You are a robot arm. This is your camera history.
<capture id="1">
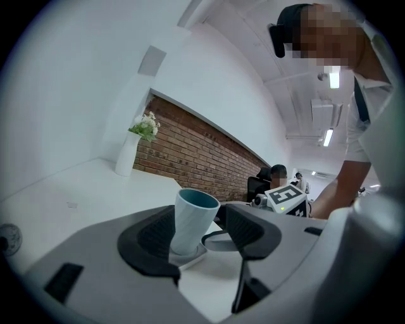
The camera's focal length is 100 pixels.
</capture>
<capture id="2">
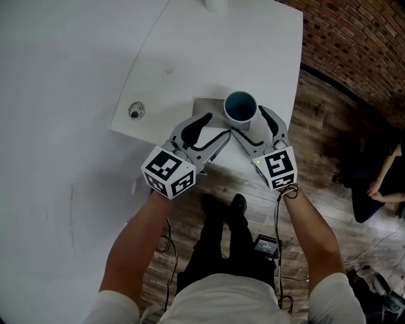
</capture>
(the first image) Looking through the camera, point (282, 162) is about 2.62 m away.
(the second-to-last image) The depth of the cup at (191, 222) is 0.13 m.
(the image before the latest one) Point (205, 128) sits 1.09 m from the camera.
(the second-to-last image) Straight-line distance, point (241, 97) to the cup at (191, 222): 1.53 m.
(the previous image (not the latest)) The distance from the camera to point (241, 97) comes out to 1.15 m.
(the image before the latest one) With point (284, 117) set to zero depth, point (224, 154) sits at -0.88 m.
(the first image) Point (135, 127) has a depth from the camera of 0.43 m.
